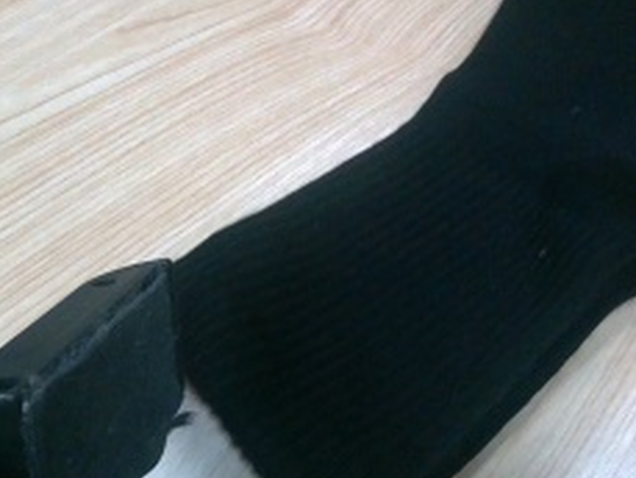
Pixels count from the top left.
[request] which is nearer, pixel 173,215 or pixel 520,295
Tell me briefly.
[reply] Between pixel 173,215 and pixel 520,295, the lens is nearest to pixel 520,295.
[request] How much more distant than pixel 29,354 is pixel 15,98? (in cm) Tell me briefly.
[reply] The depth gap between pixel 29,354 and the farther pixel 15,98 is 12.4cm.
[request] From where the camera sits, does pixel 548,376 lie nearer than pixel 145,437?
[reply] no
